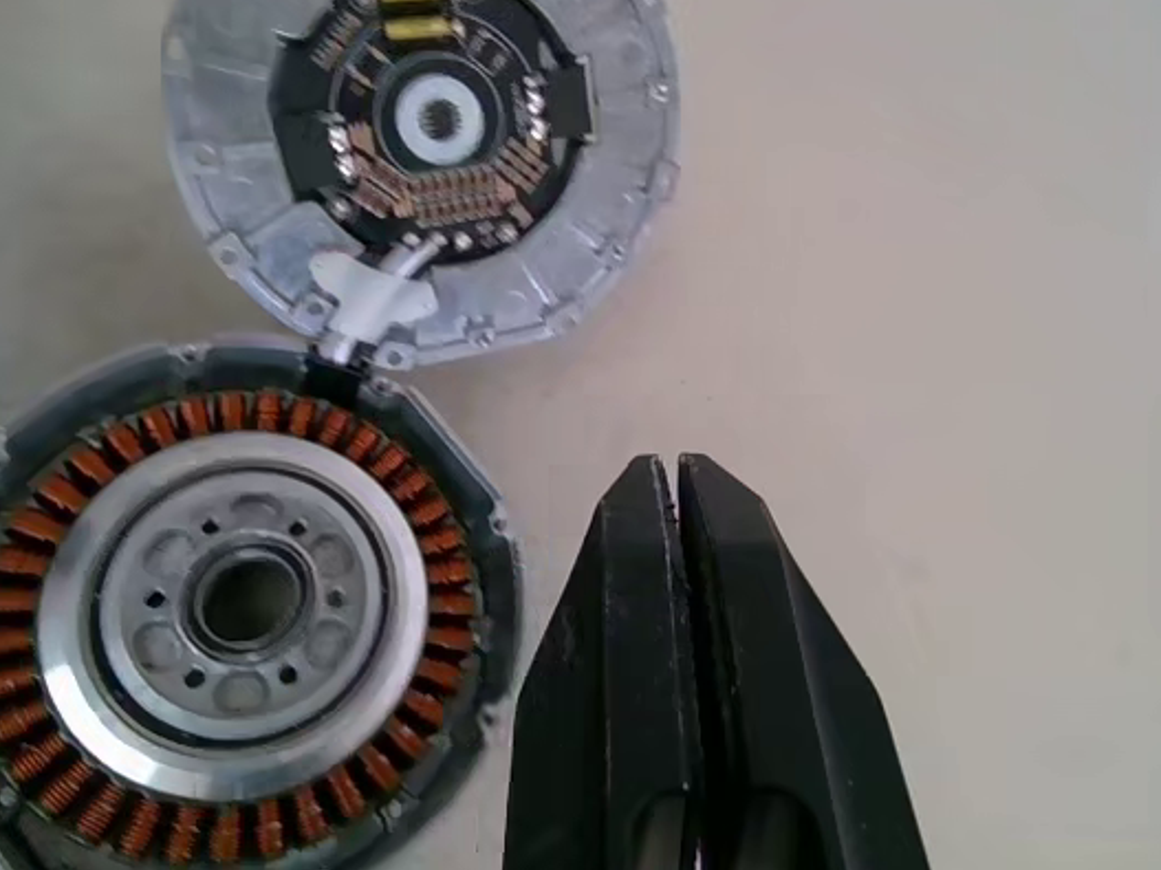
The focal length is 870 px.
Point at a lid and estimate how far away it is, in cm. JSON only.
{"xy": [419, 71], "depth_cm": 14.2}
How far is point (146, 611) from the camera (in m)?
0.13
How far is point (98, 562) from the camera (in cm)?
12.5
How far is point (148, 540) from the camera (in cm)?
12.9
